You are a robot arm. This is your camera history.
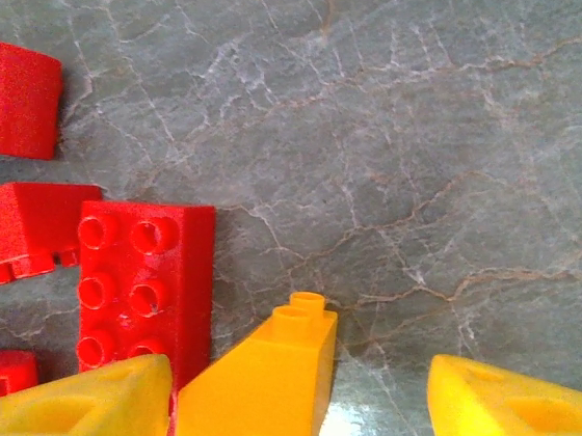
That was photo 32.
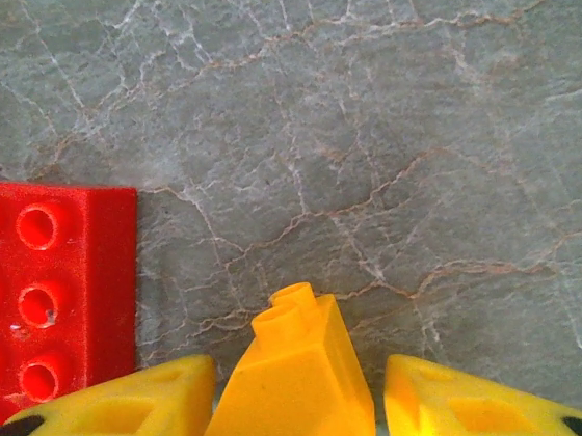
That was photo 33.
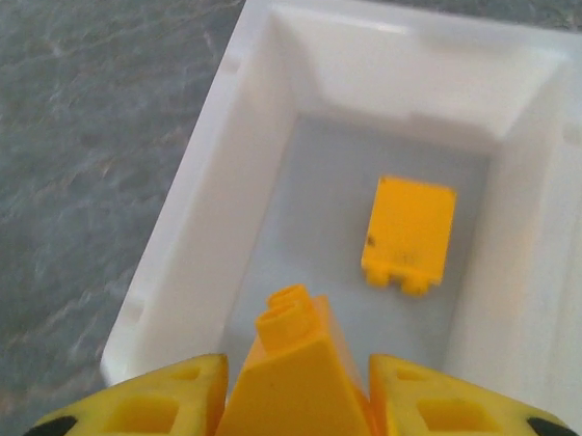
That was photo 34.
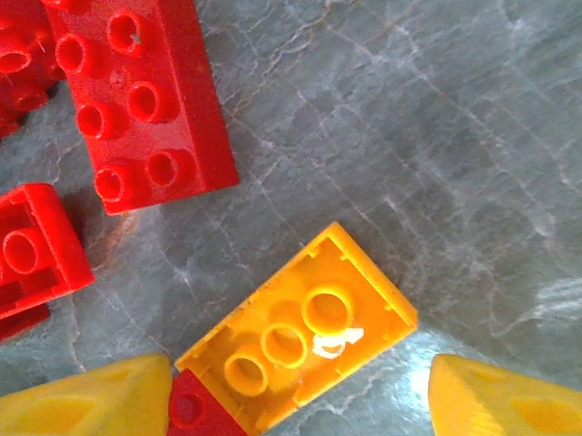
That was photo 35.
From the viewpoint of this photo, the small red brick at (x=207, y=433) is 104 mm away.
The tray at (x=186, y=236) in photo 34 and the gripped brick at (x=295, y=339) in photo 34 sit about 70 mm from each other.
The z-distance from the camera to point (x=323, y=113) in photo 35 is 105 mm.
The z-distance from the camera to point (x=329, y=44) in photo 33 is 90 mm.
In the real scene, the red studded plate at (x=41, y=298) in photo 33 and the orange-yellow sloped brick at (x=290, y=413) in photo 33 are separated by 57 mm, point to point.
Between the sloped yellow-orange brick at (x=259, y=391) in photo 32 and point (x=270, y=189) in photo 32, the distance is 55 mm.
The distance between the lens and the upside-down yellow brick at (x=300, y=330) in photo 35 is 106 mm.
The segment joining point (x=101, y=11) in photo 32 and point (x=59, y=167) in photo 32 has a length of 52 mm.
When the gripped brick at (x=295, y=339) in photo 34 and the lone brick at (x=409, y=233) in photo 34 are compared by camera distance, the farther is the lone brick.
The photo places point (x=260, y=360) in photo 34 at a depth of 72 mm.
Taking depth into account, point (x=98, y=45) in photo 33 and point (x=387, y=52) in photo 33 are 69 mm apart.
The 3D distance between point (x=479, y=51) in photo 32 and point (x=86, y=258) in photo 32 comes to 117 mm.
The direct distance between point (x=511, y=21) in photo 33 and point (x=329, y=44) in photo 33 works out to 38 mm.
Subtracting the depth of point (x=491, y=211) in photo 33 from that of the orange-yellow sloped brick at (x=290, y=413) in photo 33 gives -22 mm.
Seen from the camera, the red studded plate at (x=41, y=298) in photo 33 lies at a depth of 84 mm.
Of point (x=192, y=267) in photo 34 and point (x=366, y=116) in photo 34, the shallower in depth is point (x=192, y=267) in photo 34.
